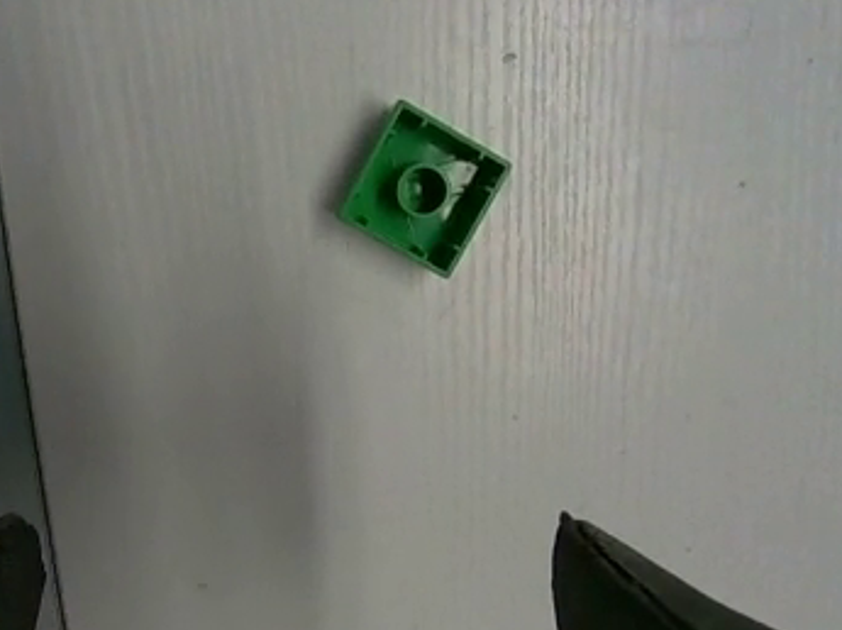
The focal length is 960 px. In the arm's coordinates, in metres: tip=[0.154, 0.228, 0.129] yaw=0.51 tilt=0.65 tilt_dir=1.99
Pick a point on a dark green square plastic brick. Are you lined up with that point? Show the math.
Dark green square plastic brick: at (428, 184)
Going straight down, the gripper lands at: (285, 389)
Gap right in the picture ≈ 0.037 m
Gap up in the picture ≈ 0.055 m
Picture right, in the arm's axes = (cos(yaw), sin(yaw)) = (cos(0.51), sin(0.51)) = (0.873, 0.488)
Picture up, in the arm's axes = (-sin(yaw), cos(yaw)) = (-0.488, 0.873)
Move = gap right × picture right + gap up × picture up = 0.037 × (0.873, 0.488) + 0.055 × (-0.488, 0.873) = (0.005, 0.066) m
Goal = tip + move = (0.154, 0.228) + (0.005, 0.066) = (0.159, 0.294) m
Length of the move = √(0.005² + 0.066²) = 0.066 m
Lined up (within 0.02 m)? 0.066 ≥ 0.02, so no
